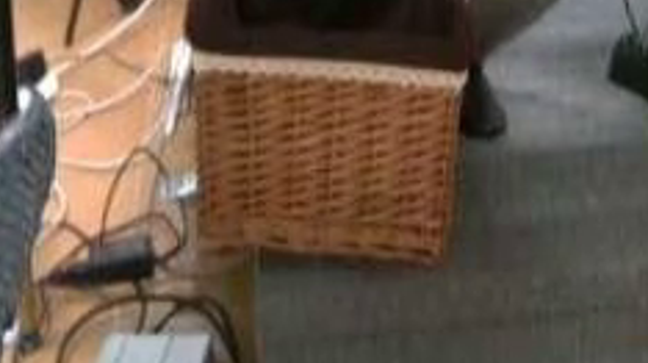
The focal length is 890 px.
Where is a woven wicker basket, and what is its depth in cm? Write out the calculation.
Location: (328, 156)
Edge pixels: (201, 147), (452, 168)
Span in the image = √((452 − 201)² + (168 − 147)²) = 252 px
True span ≈ 28.6 cm
Depth = focal length × true span / span in the image = 890 × 28.6 / 252 = 101.0 cm
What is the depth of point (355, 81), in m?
0.976
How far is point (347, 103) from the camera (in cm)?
98.9
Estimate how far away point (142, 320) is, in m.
1.206
